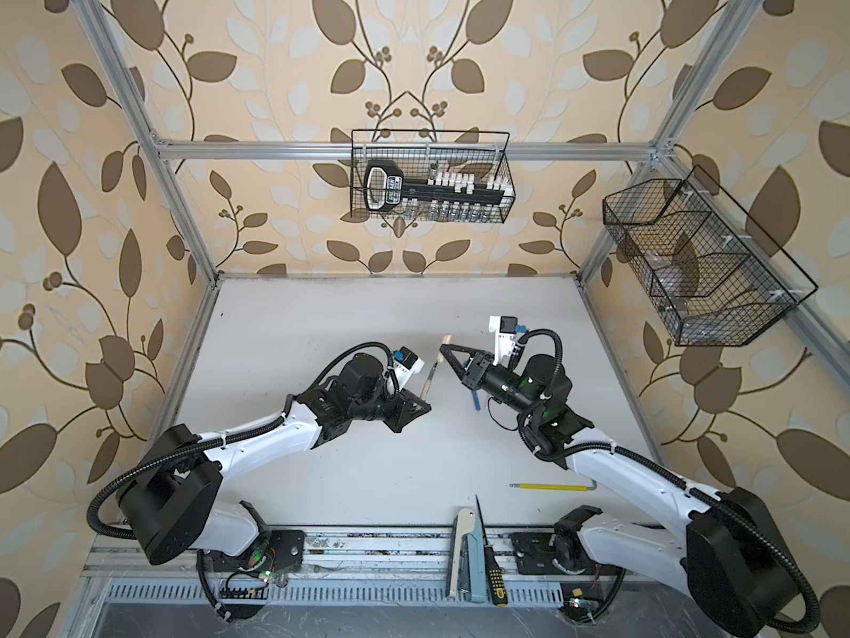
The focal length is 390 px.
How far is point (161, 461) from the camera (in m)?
0.419
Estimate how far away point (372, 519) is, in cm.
79.1
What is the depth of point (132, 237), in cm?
88.0
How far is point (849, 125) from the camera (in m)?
0.567
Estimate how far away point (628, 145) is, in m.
0.922
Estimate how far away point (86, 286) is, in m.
0.737
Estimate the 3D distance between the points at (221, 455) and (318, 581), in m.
0.428
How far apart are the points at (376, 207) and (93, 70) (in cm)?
61.3
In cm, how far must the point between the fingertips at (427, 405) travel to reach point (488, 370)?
15.7
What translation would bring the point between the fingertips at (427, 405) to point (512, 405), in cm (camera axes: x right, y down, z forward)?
12.9, -2.7, -11.7
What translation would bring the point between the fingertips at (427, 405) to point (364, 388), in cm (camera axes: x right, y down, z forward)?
-12.5, -6.1, -13.8
